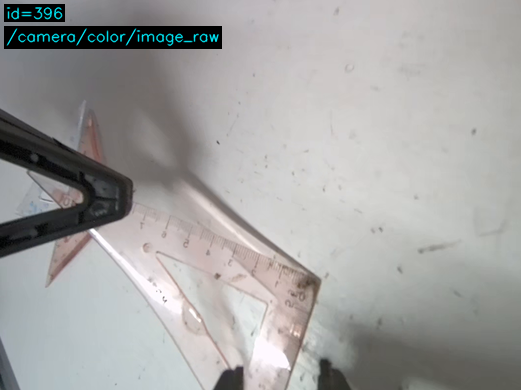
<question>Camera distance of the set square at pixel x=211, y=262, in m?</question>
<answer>About 0.143 meters</answer>
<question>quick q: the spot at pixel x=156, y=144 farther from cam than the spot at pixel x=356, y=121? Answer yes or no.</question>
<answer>Yes</answer>
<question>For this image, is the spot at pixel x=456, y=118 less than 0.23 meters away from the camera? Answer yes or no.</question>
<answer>Yes</answer>
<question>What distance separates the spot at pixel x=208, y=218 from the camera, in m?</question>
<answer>About 0.147 meters</answer>
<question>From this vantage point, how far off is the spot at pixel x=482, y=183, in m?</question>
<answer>About 0.089 meters</answer>
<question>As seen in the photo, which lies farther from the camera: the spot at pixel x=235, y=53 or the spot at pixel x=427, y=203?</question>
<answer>The spot at pixel x=235, y=53</answer>
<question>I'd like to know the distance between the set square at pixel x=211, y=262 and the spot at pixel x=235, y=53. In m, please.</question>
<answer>About 0.087 meters</answer>
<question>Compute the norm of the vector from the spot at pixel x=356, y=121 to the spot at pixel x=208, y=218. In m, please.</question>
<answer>About 0.073 meters</answer>
